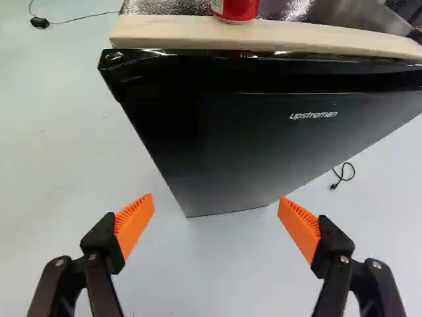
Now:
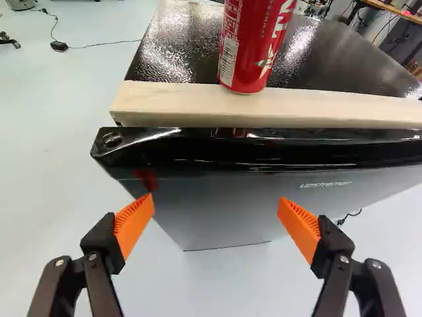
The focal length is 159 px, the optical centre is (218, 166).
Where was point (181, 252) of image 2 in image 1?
[186, 219]
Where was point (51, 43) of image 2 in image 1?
[31, 20]
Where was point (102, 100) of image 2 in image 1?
[91, 77]
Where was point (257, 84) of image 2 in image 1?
[247, 11]
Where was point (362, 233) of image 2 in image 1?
[354, 196]
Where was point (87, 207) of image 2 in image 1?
[90, 183]
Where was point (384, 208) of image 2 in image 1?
[376, 172]
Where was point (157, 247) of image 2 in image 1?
[161, 215]
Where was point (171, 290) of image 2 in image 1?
[178, 250]
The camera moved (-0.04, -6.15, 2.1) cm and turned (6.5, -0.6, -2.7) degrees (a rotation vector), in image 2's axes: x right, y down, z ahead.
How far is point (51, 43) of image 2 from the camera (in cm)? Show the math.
Same point in image 1: (31, 20)
Lens distortion: too large to triangulate
Depth by eye ≈ 162.6 cm
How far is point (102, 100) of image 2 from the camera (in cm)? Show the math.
Same point in image 1: (91, 77)
Lens distortion: small
Corrected for the turn = (91, 77) rotated by (-6.5, 0.6, 2.7) degrees = (104, 95)
Shift in y = 95 - 100 = -5 px, too small to triangulate
Depth by eye ≈ 128.2 cm
